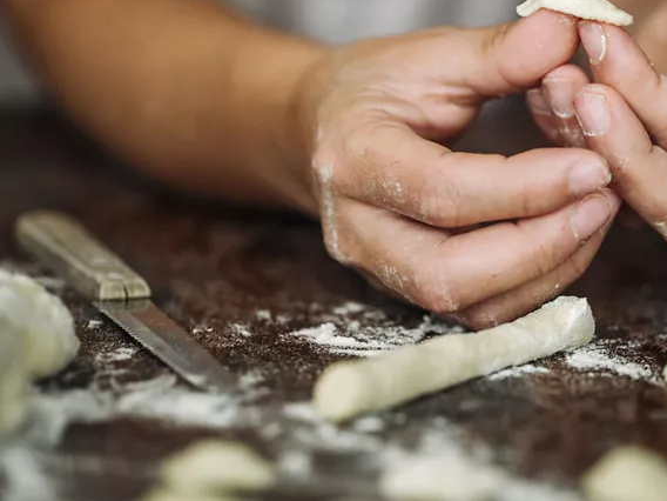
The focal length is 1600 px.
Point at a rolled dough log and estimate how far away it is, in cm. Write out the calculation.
Location: (450, 360)
Opposite edges: (314, 402), (593, 318)
Apparent span = √((593 − 314)² + (402 − 318)²) = 291 px
True span ≈ 9.1 cm
Depth = focal length × true span ÷ apparent span = 1600 × 9.1 ÷ 291 = 50.0 cm
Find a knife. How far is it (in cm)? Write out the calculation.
Location: (118, 294)
Opposite edges: (24, 214), (233, 391)
Apparent span = √((233 − 24)² + (391 − 214)²) = 274 px
True span ≈ 9.7 cm
Depth = focal length × true span ÷ apparent span = 1600 × 9.7 ÷ 274 = 56.6 cm
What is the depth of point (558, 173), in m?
0.505
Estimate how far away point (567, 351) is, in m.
0.533
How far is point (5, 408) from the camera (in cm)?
45.9
